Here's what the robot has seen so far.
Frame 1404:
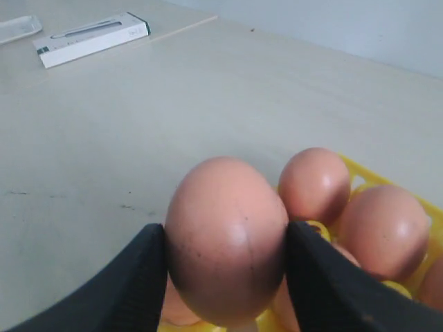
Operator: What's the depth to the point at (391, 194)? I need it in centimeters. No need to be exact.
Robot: I'd estimate 17 centimeters.
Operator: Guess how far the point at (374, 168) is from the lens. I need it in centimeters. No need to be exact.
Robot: 29 centimeters or so.
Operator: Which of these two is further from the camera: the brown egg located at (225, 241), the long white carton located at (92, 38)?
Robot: I think the long white carton.
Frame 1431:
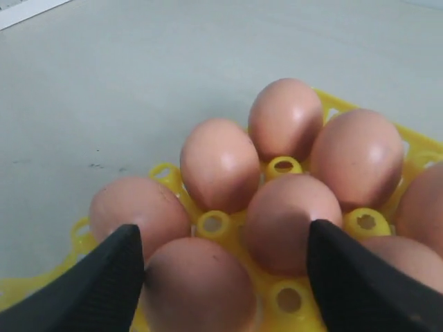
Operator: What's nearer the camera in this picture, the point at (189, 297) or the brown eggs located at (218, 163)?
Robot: Pretty sure it's the point at (189, 297).
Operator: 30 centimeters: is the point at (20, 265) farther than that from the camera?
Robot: no
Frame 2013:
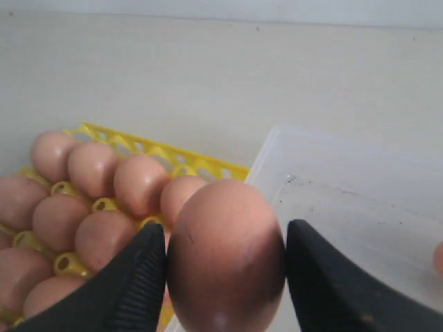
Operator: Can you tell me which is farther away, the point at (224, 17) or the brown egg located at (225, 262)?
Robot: The point at (224, 17) is further away.
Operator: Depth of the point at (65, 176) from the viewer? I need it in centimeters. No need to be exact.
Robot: The point at (65, 176) sits about 30 centimeters away.
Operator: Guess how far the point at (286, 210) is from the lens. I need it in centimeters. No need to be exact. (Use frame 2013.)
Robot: About 28 centimeters from the camera.
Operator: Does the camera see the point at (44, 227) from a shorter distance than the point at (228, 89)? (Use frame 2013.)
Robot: yes
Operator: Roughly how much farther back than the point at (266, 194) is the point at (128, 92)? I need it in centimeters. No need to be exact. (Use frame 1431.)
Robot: It's 20 centimeters deeper.
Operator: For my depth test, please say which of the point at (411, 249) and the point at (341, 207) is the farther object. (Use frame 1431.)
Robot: Farther: the point at (341, 207)
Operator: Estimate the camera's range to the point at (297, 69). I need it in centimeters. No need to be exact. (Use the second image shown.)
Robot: It's 32 centimeters away.
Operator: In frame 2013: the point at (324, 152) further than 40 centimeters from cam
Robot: no
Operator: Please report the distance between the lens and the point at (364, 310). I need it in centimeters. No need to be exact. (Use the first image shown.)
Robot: Around 7 centimeters.
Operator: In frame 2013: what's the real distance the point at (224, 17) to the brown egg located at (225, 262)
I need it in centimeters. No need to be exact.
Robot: Roughly 40 centimeters in a straight line.
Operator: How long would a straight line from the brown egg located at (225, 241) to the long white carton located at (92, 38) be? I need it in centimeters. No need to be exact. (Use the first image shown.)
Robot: roughly 60 centimeters
